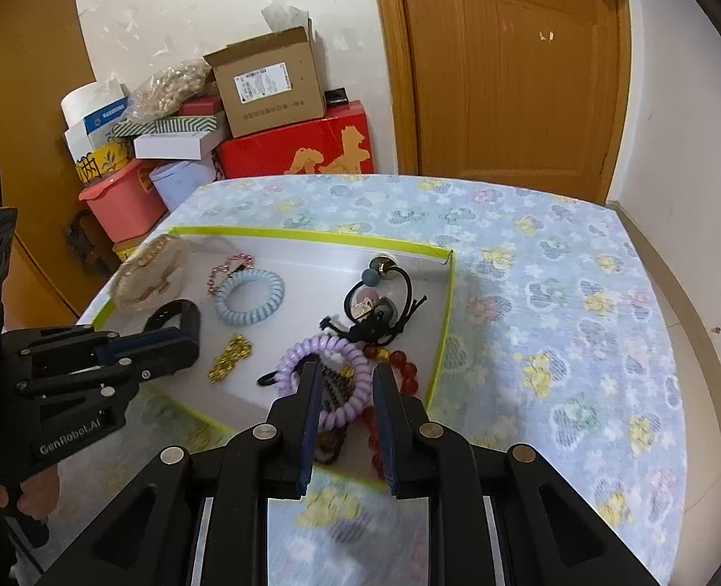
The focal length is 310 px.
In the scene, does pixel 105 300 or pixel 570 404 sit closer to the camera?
pixel 570 404

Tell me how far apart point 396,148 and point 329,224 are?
0.71 meters

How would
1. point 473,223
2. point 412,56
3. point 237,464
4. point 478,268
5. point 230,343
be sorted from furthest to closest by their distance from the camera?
point 412,56, point 473,223, point 478,268, point 230,343, point 237,464

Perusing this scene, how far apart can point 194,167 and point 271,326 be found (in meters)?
0.64

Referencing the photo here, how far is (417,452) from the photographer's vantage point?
0.236 ft

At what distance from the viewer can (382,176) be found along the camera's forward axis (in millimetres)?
342

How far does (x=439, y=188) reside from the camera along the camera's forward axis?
31.2 cm

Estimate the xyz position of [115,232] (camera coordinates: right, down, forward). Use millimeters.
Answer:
(-724, -183, 679)

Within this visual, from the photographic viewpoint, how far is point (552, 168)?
869 millimetres

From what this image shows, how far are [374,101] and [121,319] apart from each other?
840 millimetres

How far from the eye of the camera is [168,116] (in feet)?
1.79

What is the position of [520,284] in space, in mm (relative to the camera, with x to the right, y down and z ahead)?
(122, -7, 211)

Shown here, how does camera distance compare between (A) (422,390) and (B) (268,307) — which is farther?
(B) (268,307)

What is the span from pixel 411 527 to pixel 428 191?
0.983 ft

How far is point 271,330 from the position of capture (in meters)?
0.21

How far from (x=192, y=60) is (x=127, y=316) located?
24.55 inches

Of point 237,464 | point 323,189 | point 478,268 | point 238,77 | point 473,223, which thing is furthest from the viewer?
point 238,77

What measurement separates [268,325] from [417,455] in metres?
0.16

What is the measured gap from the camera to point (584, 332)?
0.17 metres

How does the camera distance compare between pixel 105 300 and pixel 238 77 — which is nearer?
pixel 105 300

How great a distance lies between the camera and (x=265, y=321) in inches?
8.47

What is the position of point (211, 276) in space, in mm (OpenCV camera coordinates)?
(-126, -14, 238)

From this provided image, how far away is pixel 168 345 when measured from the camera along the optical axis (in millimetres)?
143
